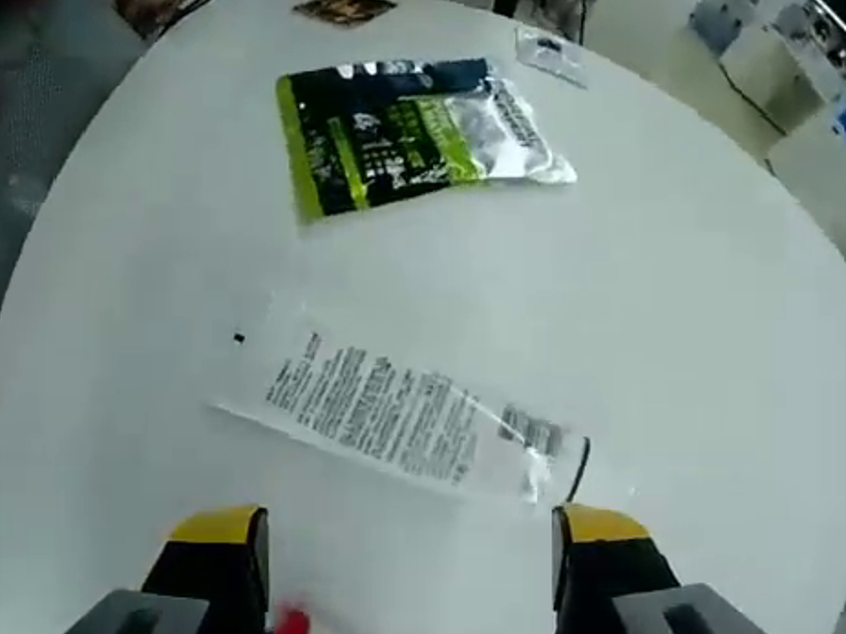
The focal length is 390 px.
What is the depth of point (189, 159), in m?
0.17
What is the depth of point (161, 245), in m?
0.16
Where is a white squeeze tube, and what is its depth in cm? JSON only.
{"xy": [289, 375], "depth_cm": 15.3}
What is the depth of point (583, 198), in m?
0.20
